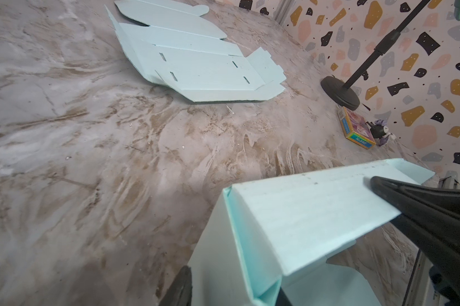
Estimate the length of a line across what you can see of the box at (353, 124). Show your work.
Real span ≈ 9.6 cm
Edge pixels: (345, 107), (364, 147)
Span in the image = √((364 − 345)² + (147 − 107)²) = 44 px
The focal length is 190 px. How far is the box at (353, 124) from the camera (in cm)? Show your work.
Depth = focal length × real span / span in the image = 190 × 9.6 / 44 = 41.5 cm
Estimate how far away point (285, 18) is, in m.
0.72
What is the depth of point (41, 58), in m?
0.20
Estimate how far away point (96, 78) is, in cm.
21.8
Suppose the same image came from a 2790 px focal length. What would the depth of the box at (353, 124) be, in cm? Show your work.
Depth = focal length × real span / span in the image = 2790 × 9.6 / 44 = 608.7 cm
